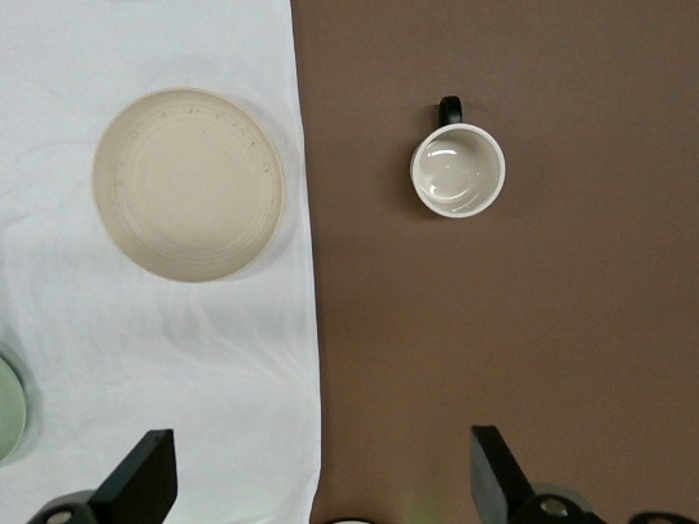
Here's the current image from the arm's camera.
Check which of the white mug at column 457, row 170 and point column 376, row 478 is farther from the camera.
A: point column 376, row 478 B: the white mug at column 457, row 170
A
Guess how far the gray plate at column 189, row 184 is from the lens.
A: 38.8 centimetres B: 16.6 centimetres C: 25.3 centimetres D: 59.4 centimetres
D
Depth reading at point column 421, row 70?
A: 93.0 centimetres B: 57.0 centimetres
B
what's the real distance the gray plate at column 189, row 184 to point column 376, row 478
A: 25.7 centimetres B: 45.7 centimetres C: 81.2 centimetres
B
